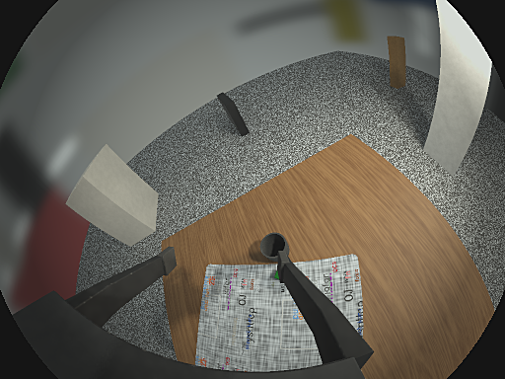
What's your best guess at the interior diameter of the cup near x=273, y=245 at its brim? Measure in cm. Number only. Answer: 5.6
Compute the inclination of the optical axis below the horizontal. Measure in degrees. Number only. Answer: 46
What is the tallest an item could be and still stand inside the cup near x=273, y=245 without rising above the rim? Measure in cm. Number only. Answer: 7.4
